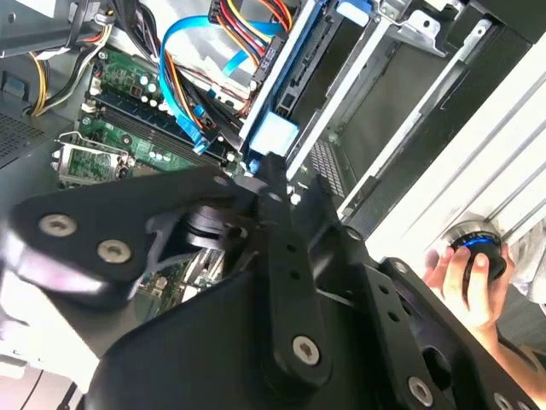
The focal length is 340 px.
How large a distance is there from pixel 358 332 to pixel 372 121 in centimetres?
24.3

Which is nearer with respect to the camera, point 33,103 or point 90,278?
point 90,278

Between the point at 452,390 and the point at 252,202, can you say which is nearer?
the point at 452,390

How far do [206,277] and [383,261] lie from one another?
0.367 metres

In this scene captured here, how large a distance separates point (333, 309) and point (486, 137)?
369 millimetres

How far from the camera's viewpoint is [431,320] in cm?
10.0

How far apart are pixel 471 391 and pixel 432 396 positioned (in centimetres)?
2.1

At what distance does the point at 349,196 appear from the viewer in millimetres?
216

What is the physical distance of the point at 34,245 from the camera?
6.0cm

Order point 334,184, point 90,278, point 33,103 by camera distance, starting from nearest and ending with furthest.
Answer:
1. point 90,278
2. point 334,184
3. point 33,103

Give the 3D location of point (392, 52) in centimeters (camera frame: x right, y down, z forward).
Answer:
(11.5, -14.2, 31.7)

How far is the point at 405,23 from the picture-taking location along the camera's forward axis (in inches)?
6.83

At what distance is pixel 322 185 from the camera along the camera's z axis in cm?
14.7

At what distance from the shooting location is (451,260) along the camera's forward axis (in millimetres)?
406

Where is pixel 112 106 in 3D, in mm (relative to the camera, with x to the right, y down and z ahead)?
(-146, -89, 310)

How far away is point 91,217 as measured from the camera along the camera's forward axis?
0.237 feet

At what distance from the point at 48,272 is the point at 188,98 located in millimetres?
253

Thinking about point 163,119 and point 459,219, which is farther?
point 459,219

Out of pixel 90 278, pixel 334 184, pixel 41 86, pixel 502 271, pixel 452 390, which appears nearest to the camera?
pixel 90 278

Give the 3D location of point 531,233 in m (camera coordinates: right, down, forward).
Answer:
(0.508, 0.059, 0.652)

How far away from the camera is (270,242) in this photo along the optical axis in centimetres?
8.9

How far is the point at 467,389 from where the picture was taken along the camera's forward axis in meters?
0.080
